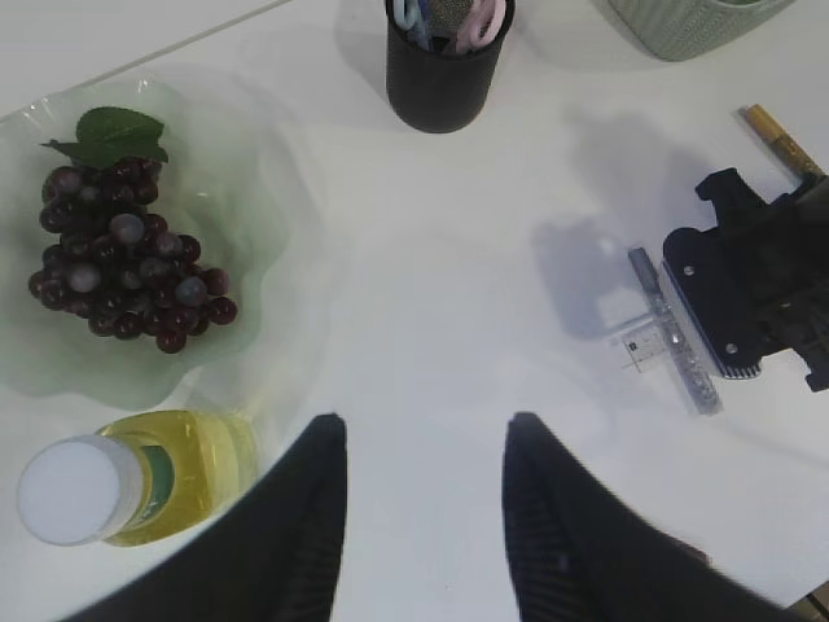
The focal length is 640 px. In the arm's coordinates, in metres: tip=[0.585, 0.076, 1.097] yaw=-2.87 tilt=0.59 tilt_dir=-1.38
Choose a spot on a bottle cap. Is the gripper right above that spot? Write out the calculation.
Bottle cap: at (69, 487)
Going straight down, the gripper lands at: (394, 437)
Offset right in the picture ≈ -0.124 m
Offset up in the picture ≈ -0.017 m
Picture right, in the arm's axes = (cos(yaw), sin(yaw)) = (cos(-2.87), sin(-2.87)) = (-0.963, -0.268)
Picture up, in the arm's axes = (-sin(yaw), cos(yaw)) = (0.268, -0.963)
Move = offset right × picture right + offset up × picture up = -0.124 × (-0.963, -0.268) + (-0.017) × (0.268, -0.963) = (0.115, 0.050) m
New position = tip + move = (0.585, 0.076) + (0.115, 0.050) = (0.700, 0.126) m
Length of the move = √(0.115² + 0.050²) = 0.125 m
Lined up (within 0.02 m)? 0.125 ≥ 0.02, so no
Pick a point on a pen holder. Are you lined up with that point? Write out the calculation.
Pen holder: at (448, 66)
Going straight down, the gripper lands at: (394, 437)
Offset right in the picture ≈ 0.030 m
Offset up in the picture ≈ 0.234 m
Picture right, in the arm's axes = (cos(yaw), sin(yaw)) = (cos(-2.87), sin(-2.87)) = (-0.963, -0.268)
Picture up, in the arm's axes = (-sin(yaw), cos(yaw)) = (0.268, -0.963)
Move = offset right × picture right + offset up × picture up = 0.030 × (-0.963, -0.268) + 0.234 × (0.268, -0.963) = (0.034, -0.233) m
New position = tip + move = (0.585, 0.076) + (0.034, -0.233) = (0.619, -0.157) m
Length of the move = √(0.034² + (-0.233)²) = 0.235 m
Lined up (within 0.02 m)? 0.235 ≥ 0.02, so no
